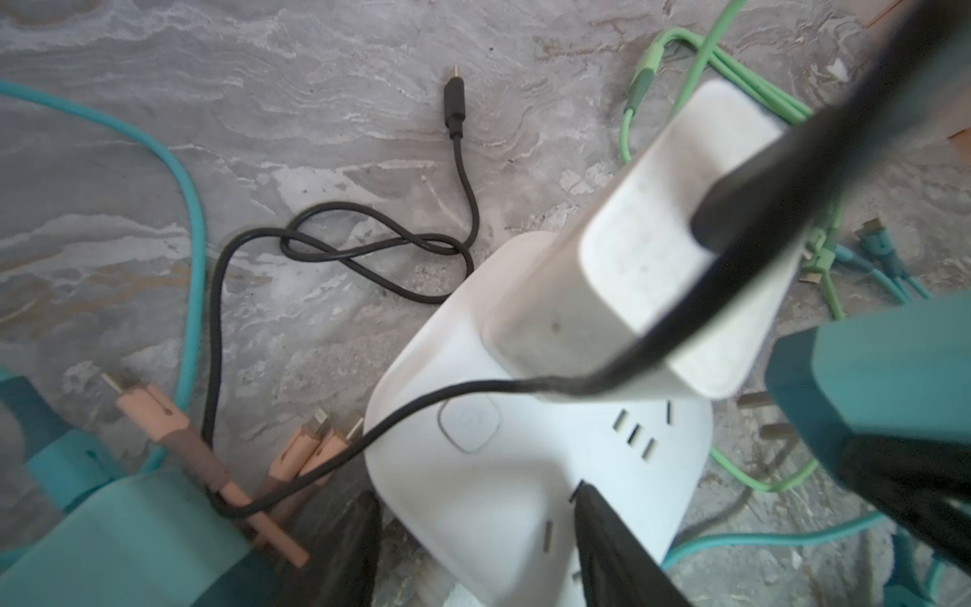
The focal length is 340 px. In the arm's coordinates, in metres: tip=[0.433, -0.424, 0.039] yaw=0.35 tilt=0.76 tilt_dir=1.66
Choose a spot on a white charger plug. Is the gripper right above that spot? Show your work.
White charger plug: pixel (630, 263)
Where the gripper would land: (474, 507)
Error right in the image: about 0.009 m
Error up in the image: about 0.043 m
Image right, in the arm's axes = (cos(yaw), sin(yaw)) = (cos(0.35), sin(0.35)) = (0.939, 0.343)
Image up, in the arm's axes = (-sin(yaw), cos(yaw)) = (-0.343, 0.939)
Move = error right * image right + error up * image up = 0.009 * (0.939, 0.343) + 0.043 * (-0.343, 0.939) = (-0.006, 0.043) m
Goal = tip + move = (0.433, -0.424) + (-0.006, 0.043) = (0.427, -0.381) m
Distance to move = sqrt((-0.006)^2 + 0.043^2) = 0.043 m
Lined up (within 0.02 m)? 0.043 >= 0.02, so no
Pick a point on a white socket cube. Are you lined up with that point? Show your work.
White socket cube: pixel (525, 473)
Where the gripper would land: (474, 507)
Error right in the image: about 0.014 m
Error up in the image: about 0.008 m
Image right, in the arm's axes = (cos(yaw), sin(yaw)) = (cos(0.35), sin(0.35)) = (0.939, 0.343)
Image up, in the arm's axes = (-sin(yaw), cos(yaw)) = (-0.343, 0.939)
Move = error right * image right + error up * image up = 0.014 * (0.939, 0.343) + 0.008 * (-0.343, 0.939) = (0.010, 0.012) m
Goal = tip + move = (0.433, -0.424) + (0.010, 0.012) = (0.443, -0.412) m
Distance to move = sqrt(0.010^2 + 0.012^2) = 0.016 m
Lined up (within 0.02 m)? 0.016 < 0.02, so yes
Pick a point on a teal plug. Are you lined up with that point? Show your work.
Teal plug: pixel (866, 378)
Where the gripper would land: (474, 507)
Error right in the image: about 0.089 m
Error up in the image: about 0.030 m
Image right, in the arm's axes = (cos(yaw), sin(yaw)) = (cos(0.35), sin(0.35)) = (0.939, 0.343)
Image up, in the arm's axes = (-sin(yaw), cos(yaw)) = (-0.343, 0.939)
Move = error right * image right + error up * image up = 0.089 * (0.939, 0.343) + 0.030 * (-0.343, 0.939) = (0.073, 0.059) m
Goal = tip + move = (0.433, -0.424) + (0.073, 0.059) = (0.506, -0.365) m
Distance to move = sqrt(0.073^2 + 0.059^2) = 0.094 m
Lined up (within 0.02 m)? 0.094 >= 0.02, so no
